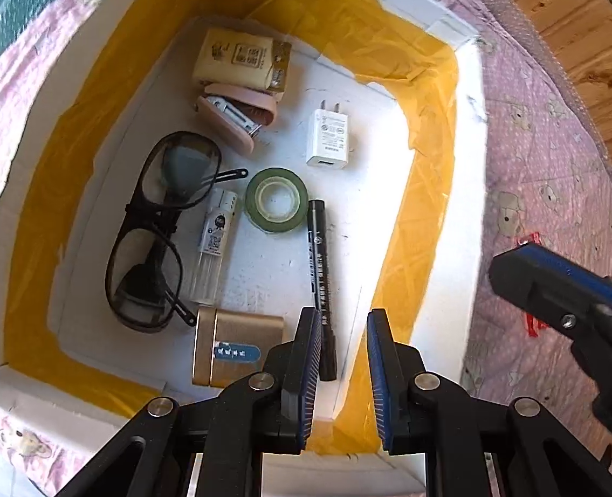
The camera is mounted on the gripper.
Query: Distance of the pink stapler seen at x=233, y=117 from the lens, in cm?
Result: 22.9 centimetres
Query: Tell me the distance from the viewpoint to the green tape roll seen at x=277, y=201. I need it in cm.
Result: 25.3 centimetres
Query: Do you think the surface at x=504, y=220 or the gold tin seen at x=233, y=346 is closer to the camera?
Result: the gold tin seen at x=233, y=346
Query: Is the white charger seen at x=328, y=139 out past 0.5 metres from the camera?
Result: nope
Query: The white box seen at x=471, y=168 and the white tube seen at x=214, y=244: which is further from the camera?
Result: the white tube
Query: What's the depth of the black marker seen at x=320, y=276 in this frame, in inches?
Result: 9.6 inches
